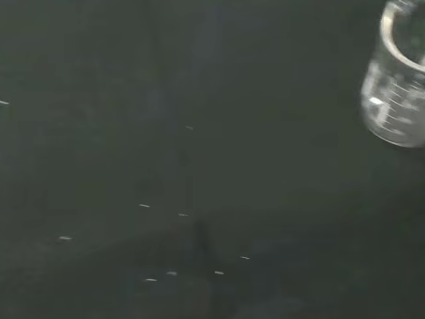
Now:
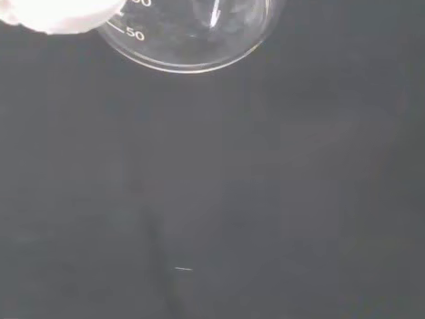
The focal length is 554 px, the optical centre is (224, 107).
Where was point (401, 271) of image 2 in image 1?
[338, 127]
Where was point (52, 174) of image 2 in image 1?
[107, 73]
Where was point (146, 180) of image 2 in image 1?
[170, 75]
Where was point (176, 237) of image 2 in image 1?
[191, 110]
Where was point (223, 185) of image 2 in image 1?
[222, 77]
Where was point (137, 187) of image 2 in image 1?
[164, 80]
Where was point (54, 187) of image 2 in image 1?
[109, 81]
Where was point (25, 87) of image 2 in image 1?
[83, 15]
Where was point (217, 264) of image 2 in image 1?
[218, 126]
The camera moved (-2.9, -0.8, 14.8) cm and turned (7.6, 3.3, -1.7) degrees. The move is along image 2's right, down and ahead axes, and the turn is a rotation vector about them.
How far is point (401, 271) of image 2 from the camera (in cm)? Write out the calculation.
Same point in image 1: (338, 127)
Lens distortion: small
With the camera's turn undone = (338, 127) rotated by (-7.6, -3.3, 1.7) degrees = (305, 204)
Parallax in x = 305 - 401 = -96 px
Pixels from centre = 305 - 224 = 81 px
Depth = (focal length × move right - pixels from centre × move ahead) / parallax = (554 × (-2.9) - 81 × 14.8) / (-96) = (-1606.6 - 1198.8) / (-96) = -2805.4 / (-96) = 29.2 cm
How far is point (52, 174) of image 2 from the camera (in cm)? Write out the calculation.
Same point in image 1: (107, 73)
Lens distortion: small
With the camera's turn undone = (107, 73) rotated by (-7.6, -3.3, 1.7) degrees = (73, 143)
Parallax in y = 143 - 174 = -31 px
Pixels from centre = 143 - 107 = 36 px
Depth = (focal length × move down - pixels from centre × move ahead) / parallax = (554 × (-0.8) - 36 × 14.8) / (-31) = (-443.2 - 532.8) / (-31) = -976 / (-31) = 31.5 cm
